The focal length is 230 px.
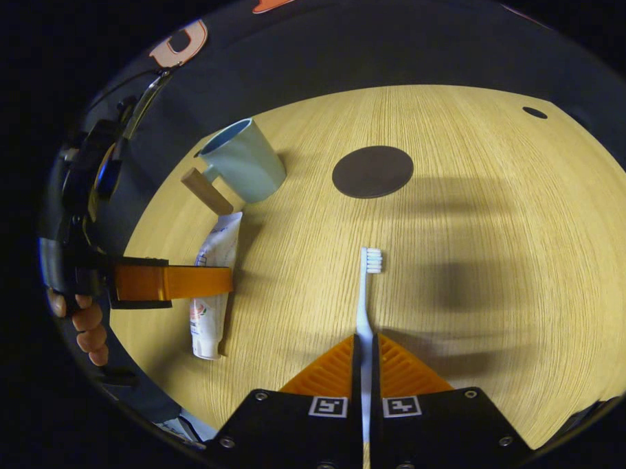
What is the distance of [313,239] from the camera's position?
0.193 m

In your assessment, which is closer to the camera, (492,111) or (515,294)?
(515,294)

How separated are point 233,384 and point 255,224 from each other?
187 millimetres

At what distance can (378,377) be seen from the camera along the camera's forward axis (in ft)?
0.267

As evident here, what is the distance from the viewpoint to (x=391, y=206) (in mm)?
179

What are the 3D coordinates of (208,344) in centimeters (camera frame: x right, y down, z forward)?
(-10.0, 10.6, 15.9)

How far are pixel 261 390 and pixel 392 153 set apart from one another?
0.249m

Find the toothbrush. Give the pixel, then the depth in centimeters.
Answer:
(365, 320), 13.5 centimeters

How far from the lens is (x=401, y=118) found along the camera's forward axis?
0.249 metres

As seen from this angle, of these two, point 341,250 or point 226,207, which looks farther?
point 226,207

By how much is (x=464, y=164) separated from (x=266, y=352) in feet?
0.877

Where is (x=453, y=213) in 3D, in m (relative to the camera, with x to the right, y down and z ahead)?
(0.111, -0.020, 0.151)

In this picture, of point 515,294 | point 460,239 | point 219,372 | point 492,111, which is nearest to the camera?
point 515,294

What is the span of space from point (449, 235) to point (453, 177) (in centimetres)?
7.2

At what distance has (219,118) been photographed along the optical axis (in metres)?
0.529

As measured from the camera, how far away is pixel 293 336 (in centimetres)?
15.5

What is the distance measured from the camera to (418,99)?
27.1cm

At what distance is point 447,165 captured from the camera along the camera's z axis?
177 millimetres
